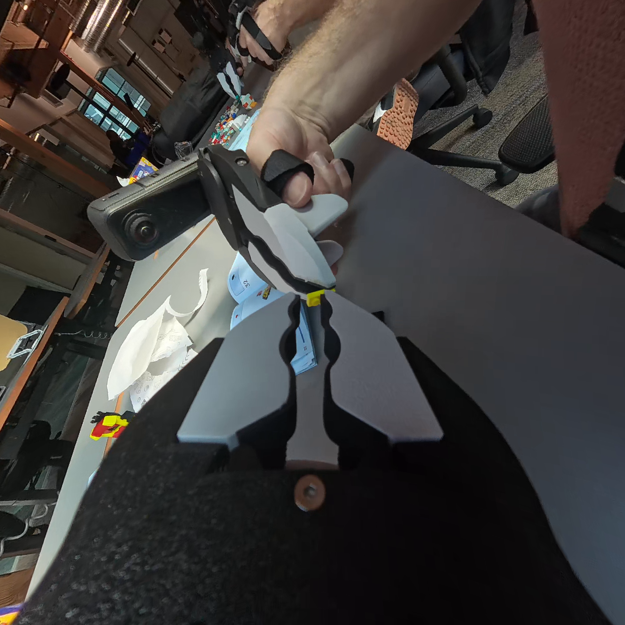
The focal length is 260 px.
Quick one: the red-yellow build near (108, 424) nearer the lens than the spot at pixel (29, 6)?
Yes.
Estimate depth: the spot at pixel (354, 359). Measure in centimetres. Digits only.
8.5
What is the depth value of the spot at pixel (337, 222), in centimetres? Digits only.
29.0
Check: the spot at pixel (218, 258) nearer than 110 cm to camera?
Yes.
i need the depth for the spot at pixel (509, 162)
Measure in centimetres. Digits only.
32.8
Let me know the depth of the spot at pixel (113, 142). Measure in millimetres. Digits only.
4906
